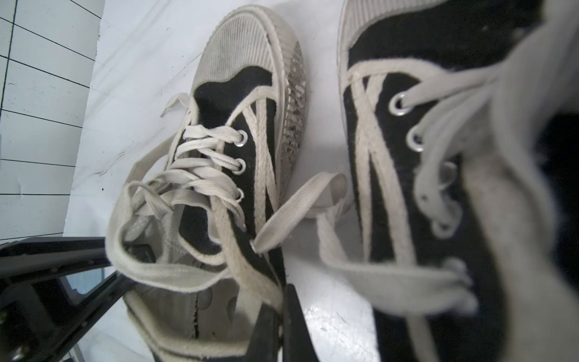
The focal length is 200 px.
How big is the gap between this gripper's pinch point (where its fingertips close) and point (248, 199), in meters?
0.049

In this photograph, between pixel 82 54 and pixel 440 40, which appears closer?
pixel 440 40

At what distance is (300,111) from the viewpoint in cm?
13.3

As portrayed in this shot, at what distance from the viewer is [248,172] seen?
0.389 feet

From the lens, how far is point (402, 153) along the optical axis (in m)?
0.071

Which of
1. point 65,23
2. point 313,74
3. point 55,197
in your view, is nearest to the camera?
point 313,74

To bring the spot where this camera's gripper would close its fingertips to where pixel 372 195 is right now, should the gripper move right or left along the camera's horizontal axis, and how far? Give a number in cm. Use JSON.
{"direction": "right", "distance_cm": 3.4}

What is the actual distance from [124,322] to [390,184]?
1.115 ft

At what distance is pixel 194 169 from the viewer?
127 mm

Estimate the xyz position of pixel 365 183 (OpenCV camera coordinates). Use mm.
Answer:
(33, 1, 78)

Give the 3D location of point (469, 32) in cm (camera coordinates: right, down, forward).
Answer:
(6.6, -4.8, 7.1)

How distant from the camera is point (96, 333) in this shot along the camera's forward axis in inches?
11.53

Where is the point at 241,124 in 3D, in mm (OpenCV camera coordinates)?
(-25, -32, 125)

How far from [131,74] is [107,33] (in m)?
0.166

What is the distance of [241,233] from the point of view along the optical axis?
0.333ft

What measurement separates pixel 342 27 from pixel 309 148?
6.5 cm

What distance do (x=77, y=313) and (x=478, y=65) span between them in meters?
0.226

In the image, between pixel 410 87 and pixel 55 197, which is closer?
pixel 410 87

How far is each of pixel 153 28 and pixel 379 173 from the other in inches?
13.97

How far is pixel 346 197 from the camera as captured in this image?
0.403 ft

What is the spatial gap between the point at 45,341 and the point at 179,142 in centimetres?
12.9

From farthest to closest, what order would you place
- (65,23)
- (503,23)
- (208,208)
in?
(65,23) > (208,208) > (503,23)

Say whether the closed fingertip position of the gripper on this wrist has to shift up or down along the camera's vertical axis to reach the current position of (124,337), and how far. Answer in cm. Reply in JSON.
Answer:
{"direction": "down", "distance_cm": 13.0}

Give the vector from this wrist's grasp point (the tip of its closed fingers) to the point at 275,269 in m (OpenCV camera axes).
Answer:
(-0.003, -0.010, 0.004)

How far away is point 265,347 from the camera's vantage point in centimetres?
6.1

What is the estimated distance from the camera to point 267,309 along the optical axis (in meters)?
0.077

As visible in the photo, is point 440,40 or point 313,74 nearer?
point 440,40
